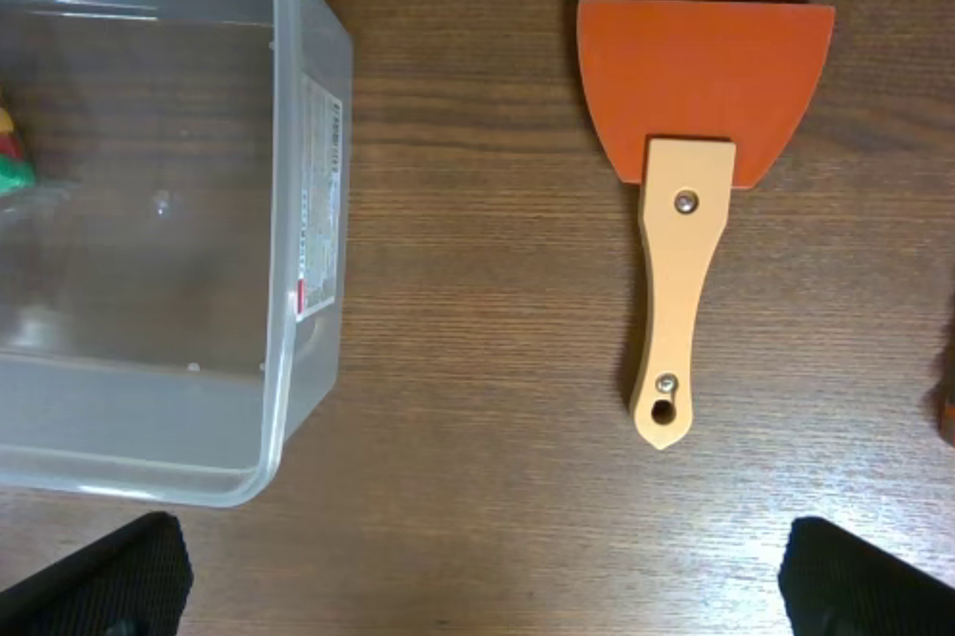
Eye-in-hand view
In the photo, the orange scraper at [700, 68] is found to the right of the gripper.
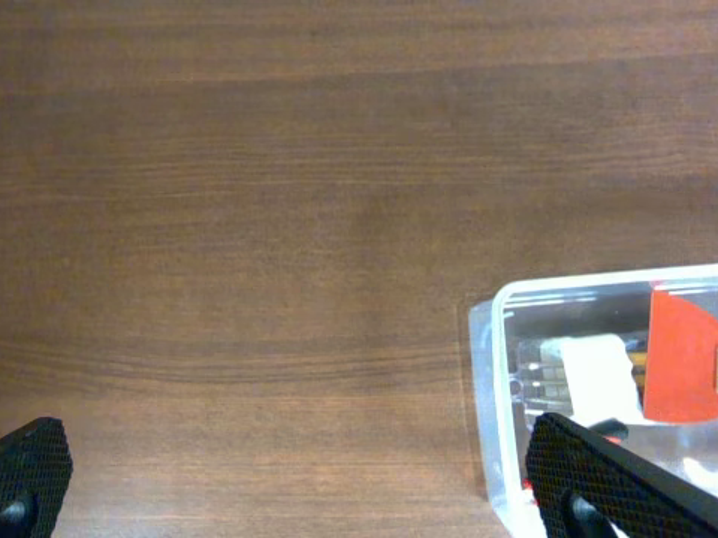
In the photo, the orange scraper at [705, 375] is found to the right of the gripper.
